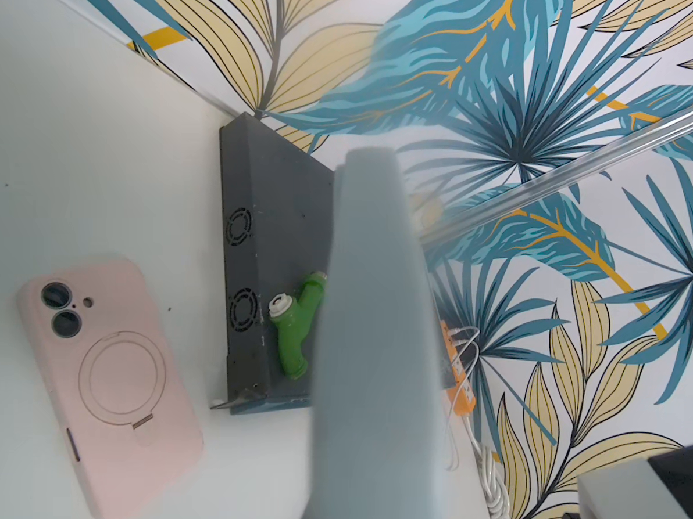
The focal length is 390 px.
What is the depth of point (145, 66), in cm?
39.2
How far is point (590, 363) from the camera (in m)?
0.714
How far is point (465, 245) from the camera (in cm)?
90.9
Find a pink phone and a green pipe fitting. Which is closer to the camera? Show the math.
Pink phone: pixel (86, 310), depth ~ 25.6 cm
Green pipe fitting: pixel (292, 313), depth ~ 34.1 cm
Comparison: 25.6 < 34.1
Closer to the camera: pink phone
